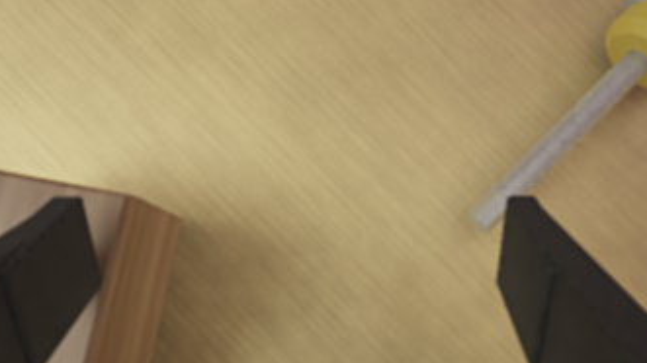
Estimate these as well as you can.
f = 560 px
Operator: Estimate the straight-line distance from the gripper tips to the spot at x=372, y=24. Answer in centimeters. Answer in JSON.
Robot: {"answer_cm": 8.9}
